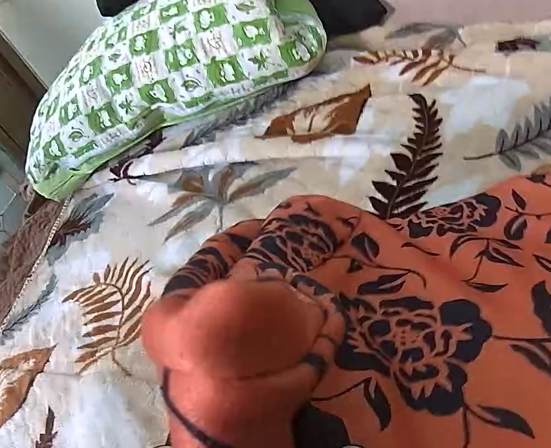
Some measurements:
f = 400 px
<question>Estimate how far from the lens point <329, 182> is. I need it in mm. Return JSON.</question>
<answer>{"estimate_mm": 375}</answer>
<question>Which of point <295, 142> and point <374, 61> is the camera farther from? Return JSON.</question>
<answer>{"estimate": "point <374, 61>"}</answer>
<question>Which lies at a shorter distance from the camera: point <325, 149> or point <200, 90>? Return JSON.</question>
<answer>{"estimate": "point <325, 149>"}</answer>
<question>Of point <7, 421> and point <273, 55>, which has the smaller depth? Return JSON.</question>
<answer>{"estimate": "point <7, 421>"}</answer>
